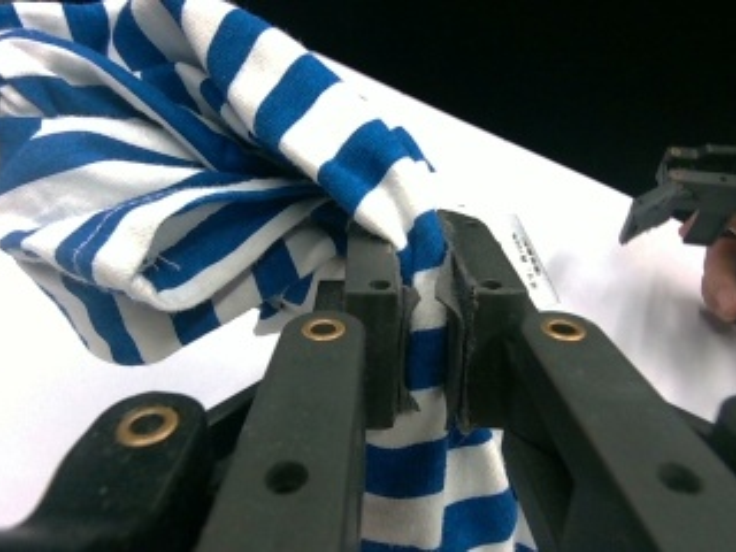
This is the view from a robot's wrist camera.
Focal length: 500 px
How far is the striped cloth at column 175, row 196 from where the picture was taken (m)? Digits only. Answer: 0.100
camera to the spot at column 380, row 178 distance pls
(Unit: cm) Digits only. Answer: 10.0
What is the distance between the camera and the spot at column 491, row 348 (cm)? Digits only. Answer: 8.4
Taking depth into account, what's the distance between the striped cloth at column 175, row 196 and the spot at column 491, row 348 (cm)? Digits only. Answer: 6.7
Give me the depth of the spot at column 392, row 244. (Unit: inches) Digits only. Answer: 3.9
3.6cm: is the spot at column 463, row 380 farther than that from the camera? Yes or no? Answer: yes
